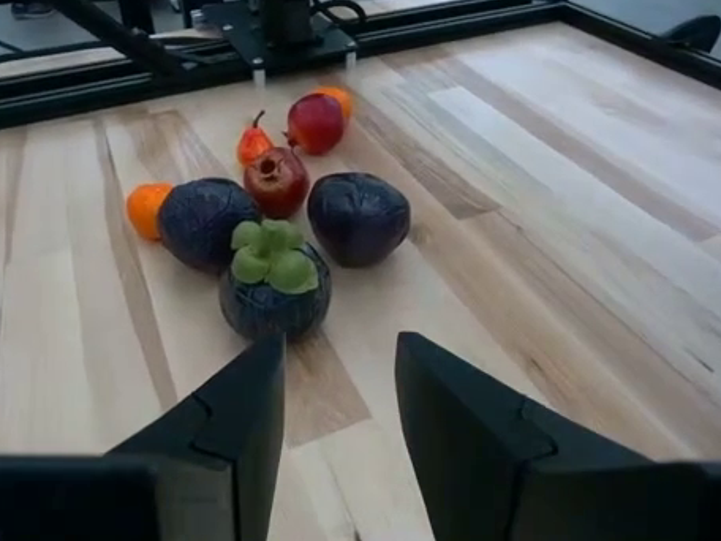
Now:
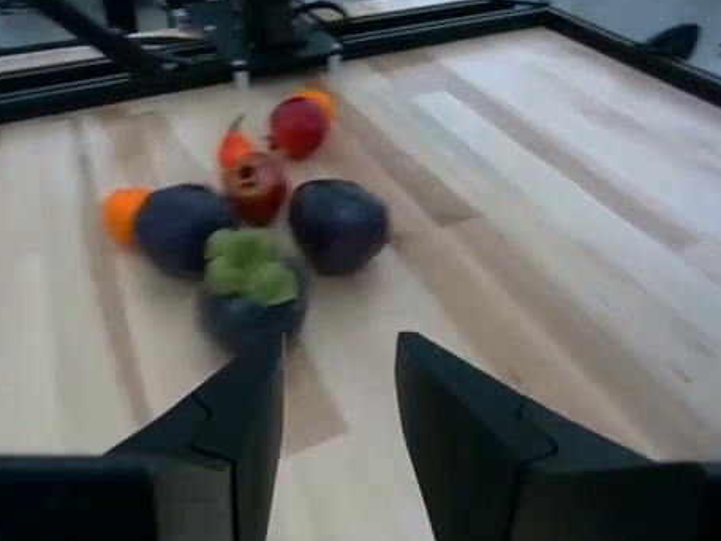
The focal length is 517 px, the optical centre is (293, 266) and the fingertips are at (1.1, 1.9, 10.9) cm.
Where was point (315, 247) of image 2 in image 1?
[336, 239]
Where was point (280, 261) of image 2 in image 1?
[303, 252]
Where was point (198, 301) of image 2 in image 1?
[221, 293]
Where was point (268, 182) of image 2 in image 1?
[288, 176]
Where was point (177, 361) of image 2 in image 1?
[202, 352]
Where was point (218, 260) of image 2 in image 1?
[244, 250]
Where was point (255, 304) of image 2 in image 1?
[280, 293]
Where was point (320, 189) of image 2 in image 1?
[339, 182]
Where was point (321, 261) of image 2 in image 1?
[342, 253]
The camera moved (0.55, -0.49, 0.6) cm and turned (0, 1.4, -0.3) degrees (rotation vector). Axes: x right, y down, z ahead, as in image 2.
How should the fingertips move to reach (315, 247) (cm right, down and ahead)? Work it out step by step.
Match in image 1: (336, 239)
Lens distortion: small
Corrected for the turn = (336, 239) rotated by (0, -1.4, 0.3) degrees = (323, 239)
Shift in x = 323 - 315 = 8 px, too small to triangulate
Depth ≈ 30.7 cm
Right of the camera = (x - centre x) × depth / focal length = (315 - 293) × 30.7 / 517 = 1.3 cm
Down from the camera = (y - centre y) × depth / focal length = (247 - 266) × 30.7 / 517 = -1.1 cm
Offset = (right, down, depth) - fingertips = (1.3, -1.1, 30.7) - (1.1, 1.9, 10.9) = (0.2, -3.0, 19.8) cm
Between the fingers? no
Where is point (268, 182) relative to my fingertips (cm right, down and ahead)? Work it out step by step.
Match in image 1: (288, 176)
Lens distortion: small
Corrected for the turn = (288, 176) rotated by (0, -1.4, 0.3) degrees = (276, 176)
Shift in x = 276 - 268 = 8 px, too small to triangulate
Depth ≈ 34.3 cm
Right of the camera = (x - centre x) × depth / focal length = (268 - 293) × 34.3 / 517 = -1.7 cm
Down from the camera = (y - centre y) × depth / focal length = (182 - 266) × 34.3 / 517 = -5.6 cm
Offset = (right, down, depth) - fingertips = (-1.7, -5.6, 34.3) - (1.1, 1.9, 10.9) = (-2.8, -7.5, 23.4) cm
Between the fingers? no
